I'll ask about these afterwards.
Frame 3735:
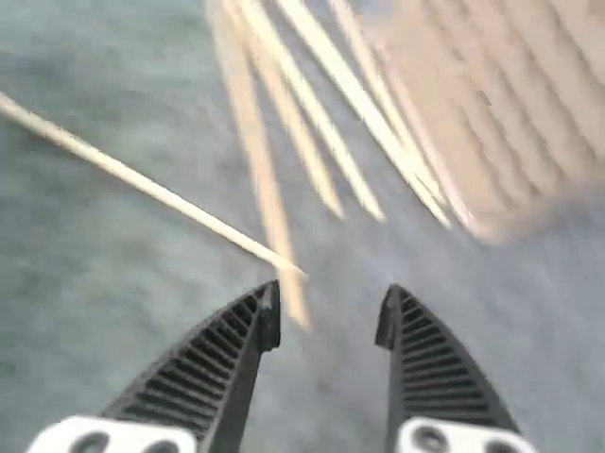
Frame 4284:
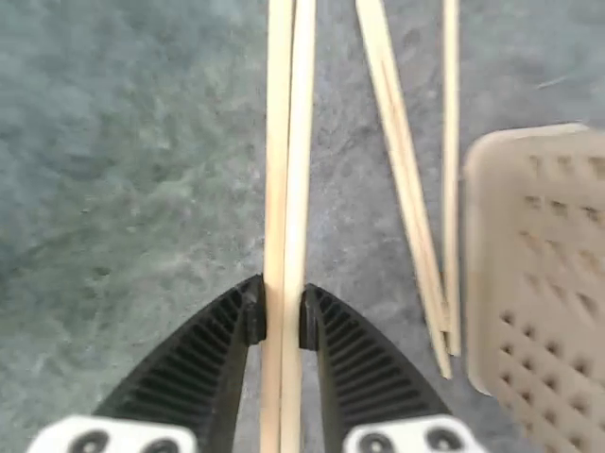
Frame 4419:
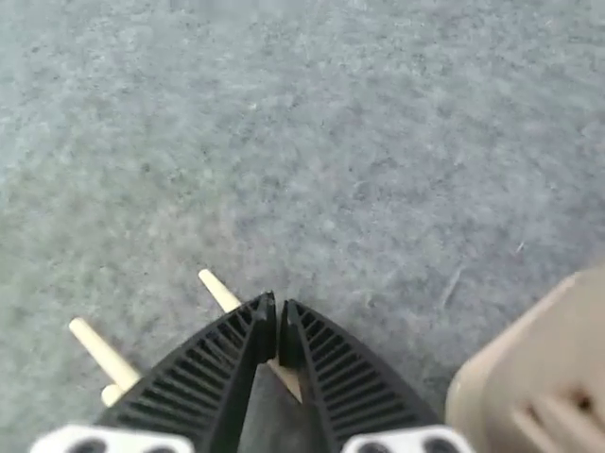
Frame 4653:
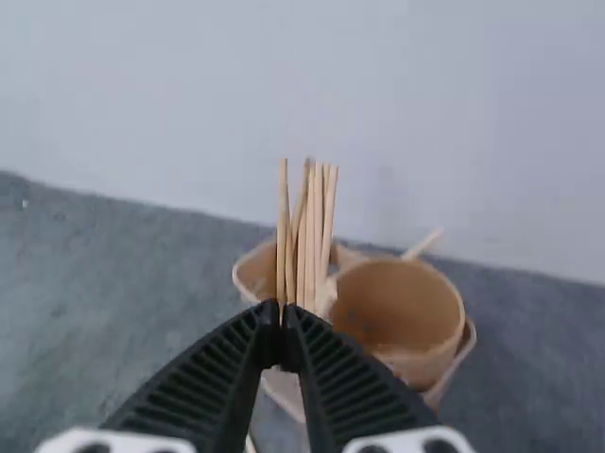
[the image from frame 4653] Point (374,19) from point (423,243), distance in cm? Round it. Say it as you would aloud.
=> twenty-five centimetres
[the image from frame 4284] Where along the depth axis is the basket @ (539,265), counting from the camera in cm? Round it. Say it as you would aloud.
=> sixteen centimetres
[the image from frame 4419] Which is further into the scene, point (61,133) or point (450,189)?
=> point (61,133)
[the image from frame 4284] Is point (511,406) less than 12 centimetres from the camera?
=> no
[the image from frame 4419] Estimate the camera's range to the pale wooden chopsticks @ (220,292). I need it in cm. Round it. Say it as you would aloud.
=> fourteen centimetres
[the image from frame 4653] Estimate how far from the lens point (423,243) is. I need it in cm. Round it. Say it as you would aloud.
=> fifty-one centimetres
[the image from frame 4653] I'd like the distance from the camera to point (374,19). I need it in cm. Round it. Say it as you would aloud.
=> thirty-seven centimetres
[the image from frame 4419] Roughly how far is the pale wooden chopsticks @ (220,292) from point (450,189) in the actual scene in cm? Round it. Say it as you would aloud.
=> eight centimetres
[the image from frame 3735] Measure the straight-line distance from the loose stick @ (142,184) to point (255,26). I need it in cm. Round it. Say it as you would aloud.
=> eleven centimetres
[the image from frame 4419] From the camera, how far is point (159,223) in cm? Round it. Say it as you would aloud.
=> fifteen centimetres
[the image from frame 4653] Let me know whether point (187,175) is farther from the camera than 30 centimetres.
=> yes
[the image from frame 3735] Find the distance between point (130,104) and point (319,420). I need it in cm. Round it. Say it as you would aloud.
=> seventeen centimetres
